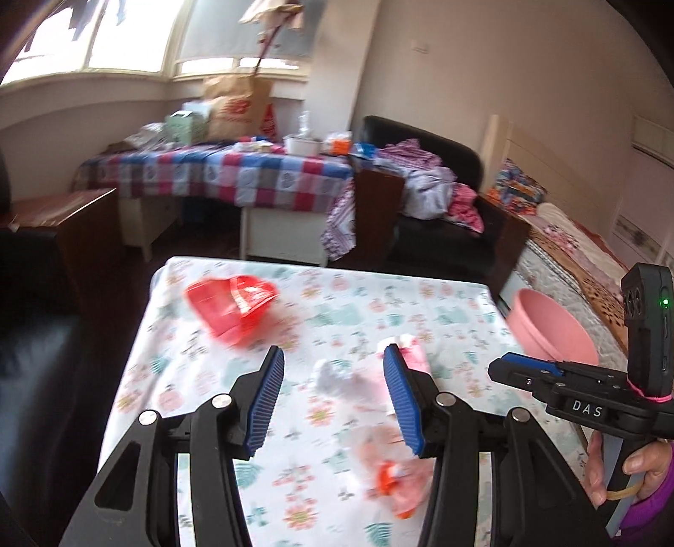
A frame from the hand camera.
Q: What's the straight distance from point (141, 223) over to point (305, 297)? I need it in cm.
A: 107.2
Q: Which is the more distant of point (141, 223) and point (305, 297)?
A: point (141, 223)
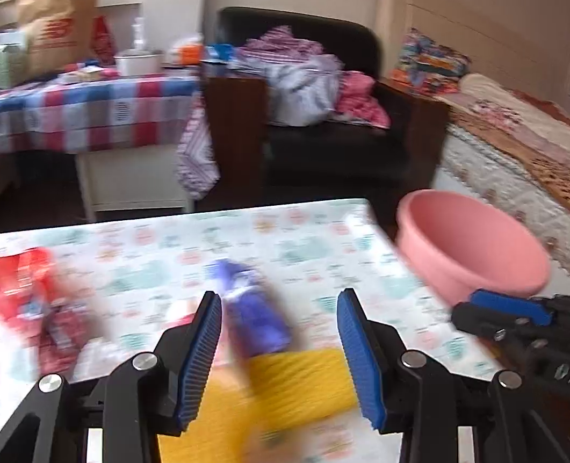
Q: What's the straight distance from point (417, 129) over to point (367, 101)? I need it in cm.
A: 24.4
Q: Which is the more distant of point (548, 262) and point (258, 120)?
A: point (258, 120)
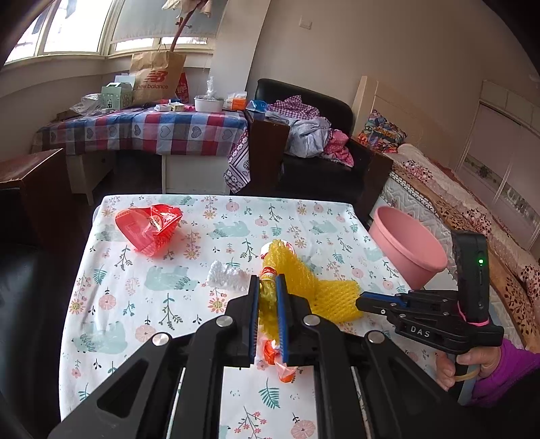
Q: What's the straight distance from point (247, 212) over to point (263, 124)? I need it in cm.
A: 66.6
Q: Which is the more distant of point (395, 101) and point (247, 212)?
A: point (395, 101)
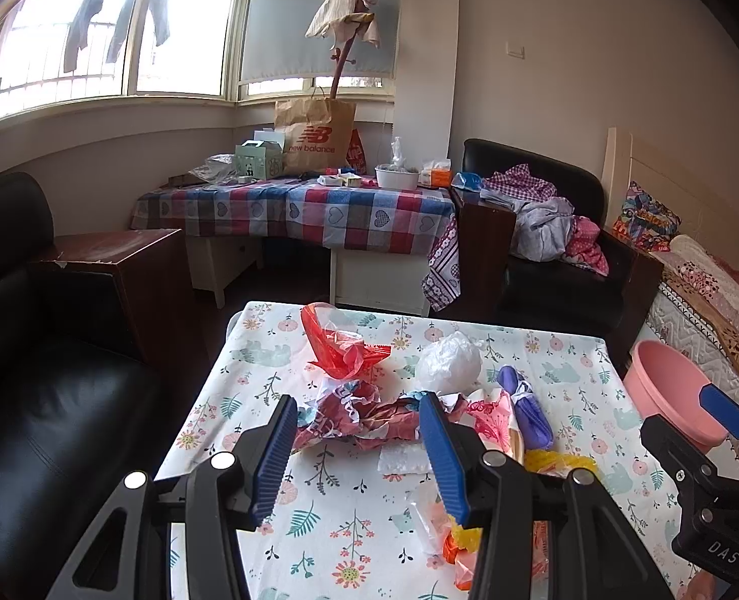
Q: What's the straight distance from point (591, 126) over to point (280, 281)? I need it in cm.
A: 193.1
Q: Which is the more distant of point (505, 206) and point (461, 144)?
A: point (461, 144)
